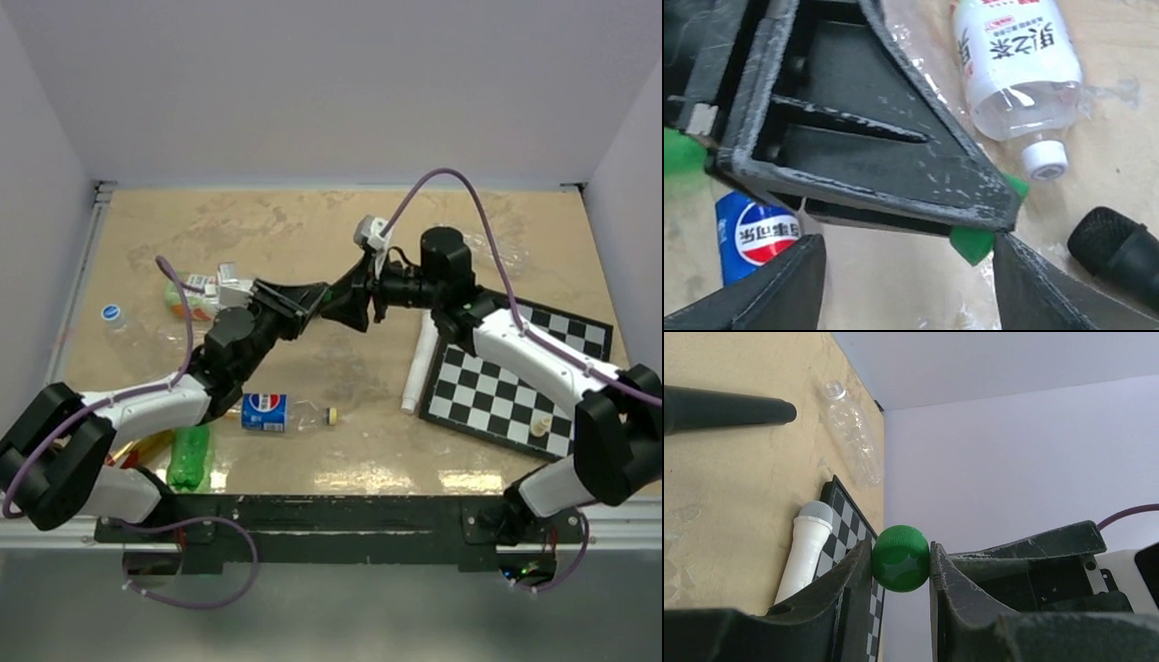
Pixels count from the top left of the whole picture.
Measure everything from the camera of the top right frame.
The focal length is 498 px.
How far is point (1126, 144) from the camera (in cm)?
38.7
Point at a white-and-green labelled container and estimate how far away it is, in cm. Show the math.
Location: (1016, 53)
Opposite edges: (959, 64), (1072, 44)
Size in the image = √((1072 - 959)² + (64 - 44)²) = 115 px
Real size ≈ 8.3 cm
Depth = focal length · real size / size in the image = 498 · 8.3 / 115 = 35.9 cm
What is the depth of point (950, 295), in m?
0.35
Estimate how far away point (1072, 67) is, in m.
0.34
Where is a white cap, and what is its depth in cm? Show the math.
Location: (1050, 159)
Opposite edges: (1023, 165), (1066, 155)
Size in the image = √((1066 - 1023)² + (165 - 155)²) = 44 px
Real size ≈ 2.9 cm
Depth = focal length · real size / size in the image = 498 · 2.9 / 44 = 32.8 cm
